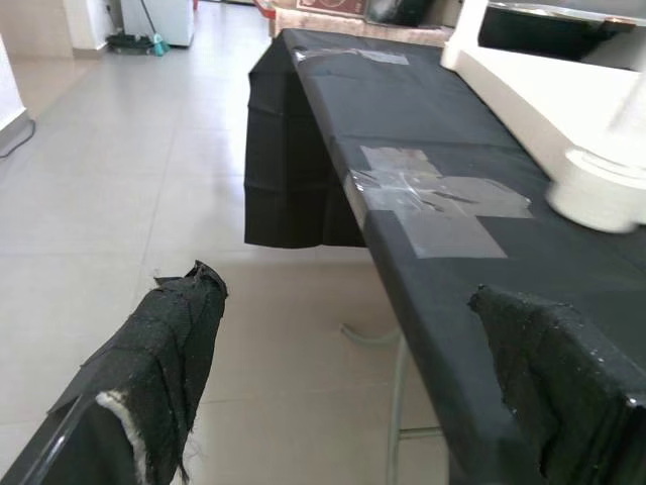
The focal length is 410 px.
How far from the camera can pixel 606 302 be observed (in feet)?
0.793

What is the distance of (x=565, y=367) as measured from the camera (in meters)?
0.069

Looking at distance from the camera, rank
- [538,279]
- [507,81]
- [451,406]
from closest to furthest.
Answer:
[451,406], [538,279], [507,81]

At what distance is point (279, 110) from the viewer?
0.839m

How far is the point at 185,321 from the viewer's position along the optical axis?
76 millimetres

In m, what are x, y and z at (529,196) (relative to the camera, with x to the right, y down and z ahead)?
(0.167, -0.038, 0.338)

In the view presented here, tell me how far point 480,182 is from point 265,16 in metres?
0.947

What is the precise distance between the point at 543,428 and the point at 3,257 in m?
1.368

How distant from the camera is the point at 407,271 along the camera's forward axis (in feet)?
0.774

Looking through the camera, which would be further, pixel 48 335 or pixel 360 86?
pixel 48 335

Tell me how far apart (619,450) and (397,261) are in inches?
7.19

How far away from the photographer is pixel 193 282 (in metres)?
0.089

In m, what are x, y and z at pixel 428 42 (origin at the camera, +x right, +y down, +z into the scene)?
(0.256, -0.507, 1.037)

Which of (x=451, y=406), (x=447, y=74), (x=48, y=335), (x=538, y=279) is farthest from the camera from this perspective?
(x=48, y=335)

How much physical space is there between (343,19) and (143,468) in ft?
3.562

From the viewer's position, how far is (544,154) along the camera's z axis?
0.386m

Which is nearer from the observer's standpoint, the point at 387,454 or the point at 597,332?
the point at 597,332

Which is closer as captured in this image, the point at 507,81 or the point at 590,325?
the point at 590,325

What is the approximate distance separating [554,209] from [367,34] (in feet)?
2.791

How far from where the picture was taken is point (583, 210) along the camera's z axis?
30.3 centimetres

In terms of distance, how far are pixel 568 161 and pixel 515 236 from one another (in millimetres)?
87

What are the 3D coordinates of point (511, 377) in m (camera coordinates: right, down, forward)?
(0.039, 0.028, 0.086)

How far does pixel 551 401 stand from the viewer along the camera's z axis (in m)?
0.073
